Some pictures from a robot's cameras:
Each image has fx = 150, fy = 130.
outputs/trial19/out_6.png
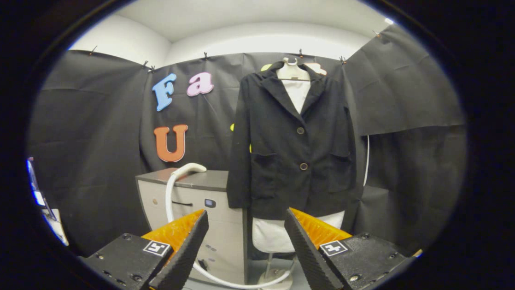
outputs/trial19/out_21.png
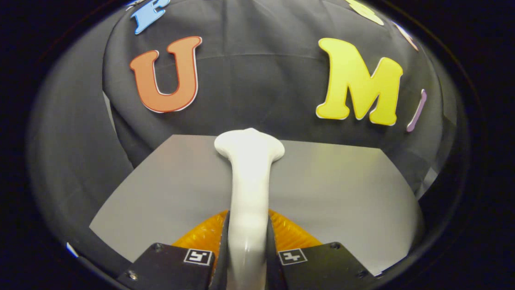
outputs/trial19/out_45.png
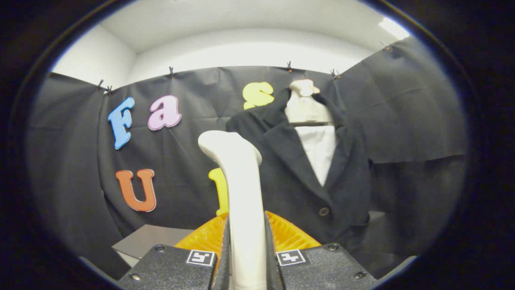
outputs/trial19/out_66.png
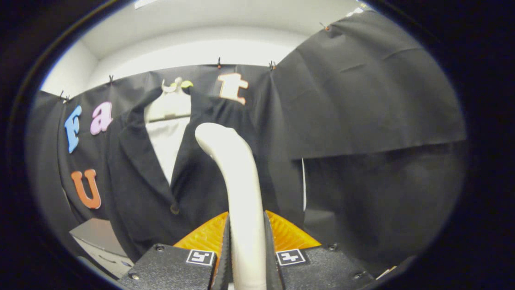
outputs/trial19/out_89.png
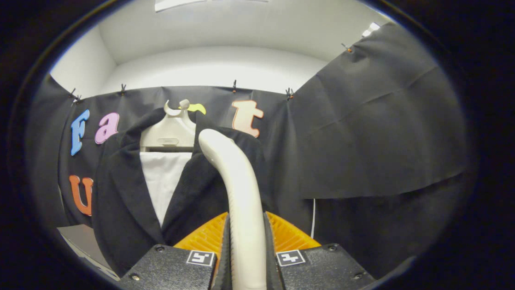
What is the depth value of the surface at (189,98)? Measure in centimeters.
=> Around 79.6 centimeters.
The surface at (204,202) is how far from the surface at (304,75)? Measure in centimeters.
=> Around 138.1 centimeters.
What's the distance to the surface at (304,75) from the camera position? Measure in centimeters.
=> Around 117.4 centimeters.
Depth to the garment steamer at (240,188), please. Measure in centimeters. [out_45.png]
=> Around 11.9 centimeters.
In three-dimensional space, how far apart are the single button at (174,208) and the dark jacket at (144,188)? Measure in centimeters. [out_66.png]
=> Around 8.6 centimeters.
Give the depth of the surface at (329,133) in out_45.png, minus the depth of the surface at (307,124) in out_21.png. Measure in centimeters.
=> -11.7 centimeters.
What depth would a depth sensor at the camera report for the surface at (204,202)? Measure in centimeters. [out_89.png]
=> Around 21.7 centimeters.
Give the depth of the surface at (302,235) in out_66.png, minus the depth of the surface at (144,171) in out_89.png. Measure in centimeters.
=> -13.1 centimeters.
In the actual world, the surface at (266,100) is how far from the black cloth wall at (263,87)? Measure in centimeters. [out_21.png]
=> Around 4.7 centimeters.
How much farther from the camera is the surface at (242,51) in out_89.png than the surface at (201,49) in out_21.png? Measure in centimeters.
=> 81.1 centimeters.
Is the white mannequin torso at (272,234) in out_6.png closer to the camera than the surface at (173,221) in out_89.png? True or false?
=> False.
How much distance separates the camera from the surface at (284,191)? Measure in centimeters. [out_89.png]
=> Around 79.8 centimeters.
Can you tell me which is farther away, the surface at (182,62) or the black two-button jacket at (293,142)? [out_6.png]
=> The surface at (182,62).
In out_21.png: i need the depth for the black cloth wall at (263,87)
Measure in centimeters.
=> Around 39.1 centimeters.
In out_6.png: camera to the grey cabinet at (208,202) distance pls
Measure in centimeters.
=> Around 48.7 centimeters.
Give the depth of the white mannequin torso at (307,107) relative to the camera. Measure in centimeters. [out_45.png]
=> Around 37.2 centimeters.
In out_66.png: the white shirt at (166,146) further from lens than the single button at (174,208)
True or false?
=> True.
